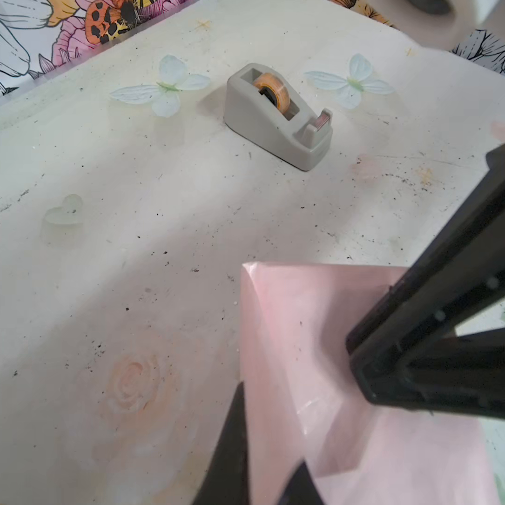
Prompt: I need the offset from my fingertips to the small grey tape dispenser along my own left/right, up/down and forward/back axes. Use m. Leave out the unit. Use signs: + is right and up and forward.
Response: [+0.038, +0.018, +0.256]

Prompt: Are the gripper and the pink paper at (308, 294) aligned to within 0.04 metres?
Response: yep

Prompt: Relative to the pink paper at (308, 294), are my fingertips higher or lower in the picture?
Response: lower

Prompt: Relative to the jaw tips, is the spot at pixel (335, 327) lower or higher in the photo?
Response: higher

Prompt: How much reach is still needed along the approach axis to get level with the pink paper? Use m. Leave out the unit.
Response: 0.034

